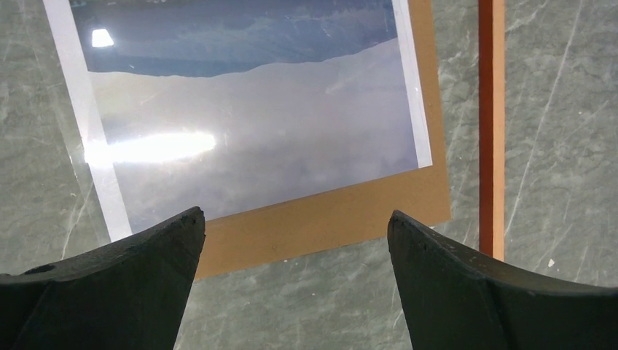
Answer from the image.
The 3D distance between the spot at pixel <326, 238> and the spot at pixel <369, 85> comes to 15 cm.
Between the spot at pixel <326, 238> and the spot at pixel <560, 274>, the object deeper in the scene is the spot at pixel <560, 274>.
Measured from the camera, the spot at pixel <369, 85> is 30 cm away.
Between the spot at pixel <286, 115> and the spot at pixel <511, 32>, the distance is 27 cm.
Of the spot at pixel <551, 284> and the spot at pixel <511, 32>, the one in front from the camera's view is the spot at pixel <551, 284>.
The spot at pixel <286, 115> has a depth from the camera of 28 cm.
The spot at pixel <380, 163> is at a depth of 30 cm.
